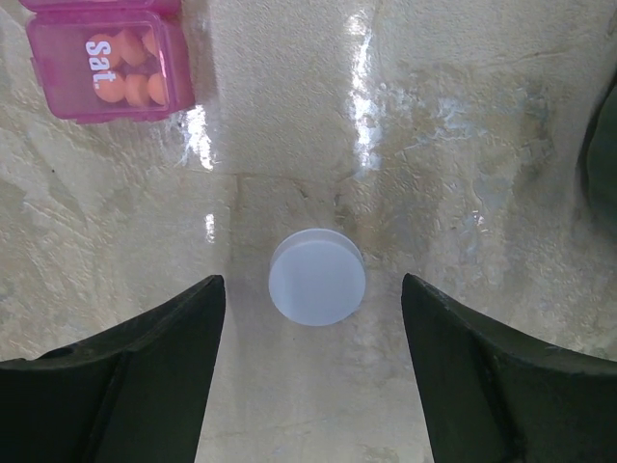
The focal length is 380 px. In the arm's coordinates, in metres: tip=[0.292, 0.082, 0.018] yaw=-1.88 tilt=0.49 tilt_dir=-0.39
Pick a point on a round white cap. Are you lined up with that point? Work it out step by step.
Round white cap: pixel (316, 276)
Where the gripper would land: (312, 283)
Offset right in the image ≈ 0.001 m
Offset up in the image ≈ 0.003 m
Image right, in the arm's axes = (cos(yaw), sin(yaw)) = (cos(-1.88), sin(-1.88)) = (-0.304, -0.953)
Image up, in the arm's axes = (-sin(yaw), cos(yaw)) = (0.953, -0.304)
Move = offset right × image right + offset up × image up = 0.001 × (-0.304, -0.953) + 0.003 × (0.953, -0.304) = (0.003, -0.002) m
Target = tip + move = (0.292, 0.082) + (0.003, -0.002) = (0.295, 0.080) m
Distance to move = √(0.003² + (-0.002)²) = 0.004 m
Lined up (within 0.02 m)? 0.004 < 0.02, so yes
